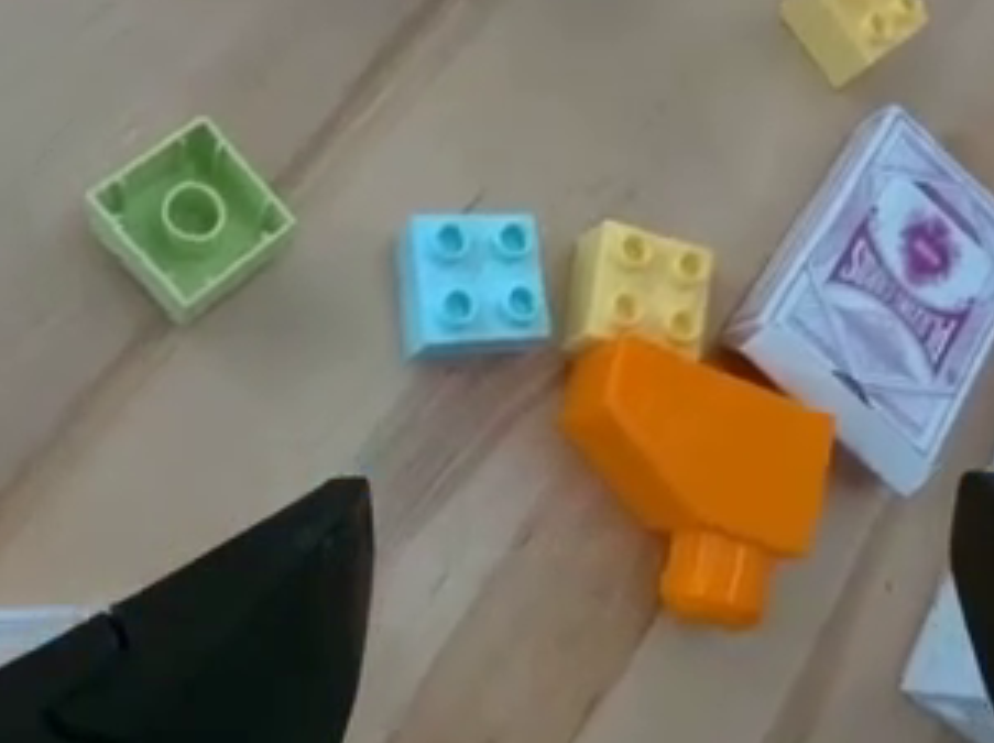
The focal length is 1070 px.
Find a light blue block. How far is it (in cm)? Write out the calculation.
Location: (467, 252)
Edge pixels: (402, 288), (544, 278)
Size in the image = sqrt((544 - 402)^2 + (288 - 278)^2) = 142 px
True size ≈ 3.4 cm
Distance = focal length * true size / size in the image = 1070 * 3.4 / 142 = 25.6 cm
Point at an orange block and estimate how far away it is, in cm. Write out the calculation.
Location: (708, 450)
Edge pixels: (570, 438), (810, 538)
Size in the image = sqrt((810 - 570)^2 + (538 - 438)^2) = 260 px
True size ≈ 6.4 cm
Distance = focal length * true size / size in the image = 1070 * 6.4 / 260 = 26.3 cm
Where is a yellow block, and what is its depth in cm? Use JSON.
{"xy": [853, 11], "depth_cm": 32.4}
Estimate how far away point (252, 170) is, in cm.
23.7
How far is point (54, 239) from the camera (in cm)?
24.1
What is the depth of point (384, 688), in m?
0.246
